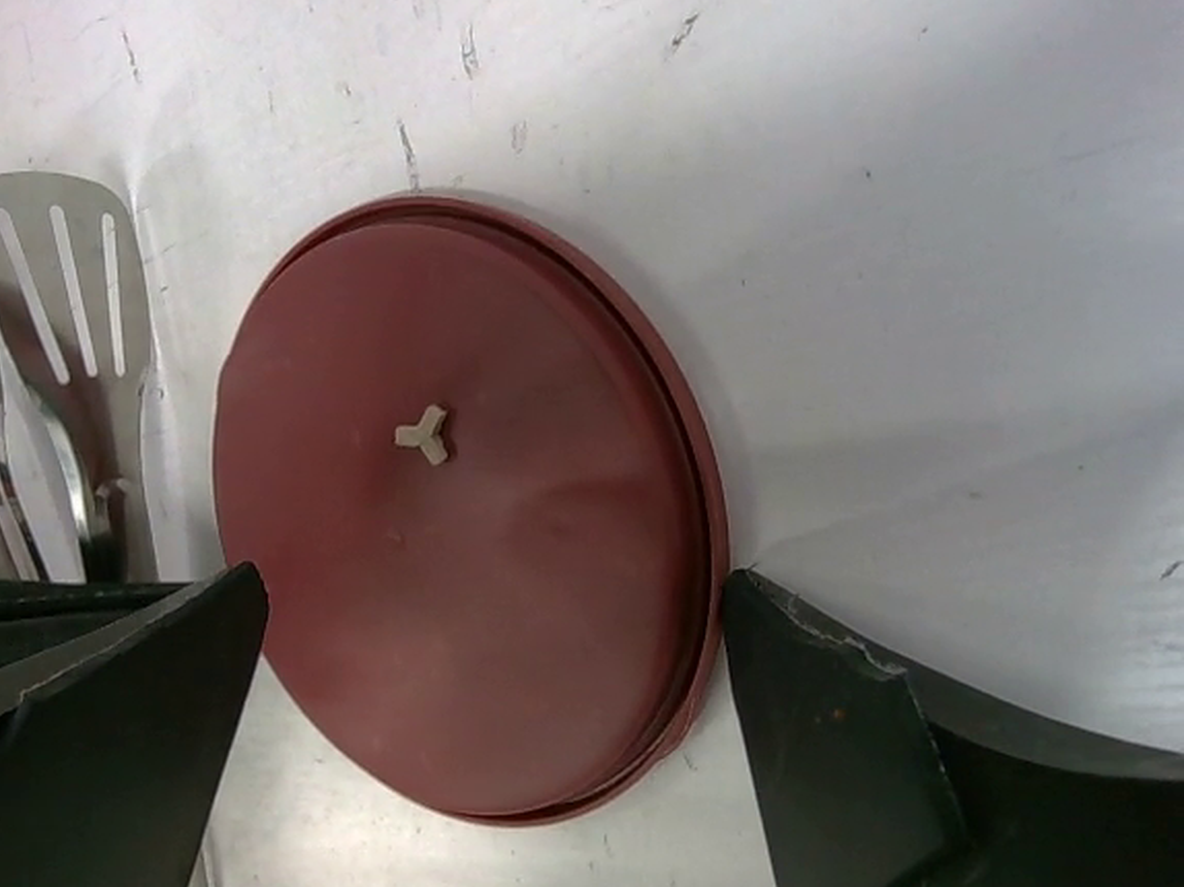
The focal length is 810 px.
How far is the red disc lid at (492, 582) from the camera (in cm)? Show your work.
Physical size ≈ 13.0 cm
Edges: (343, 229), (584, 799)
Apparent size = √((584 − 343)² + (799 − 229)²) = 619 px
Depth = focal length × physical size ÷ apparent size = 810 × 13.0 ÷ 619 = 17.0 cm
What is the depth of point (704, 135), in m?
0.137
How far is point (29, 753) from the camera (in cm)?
7.9
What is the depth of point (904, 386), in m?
0.128
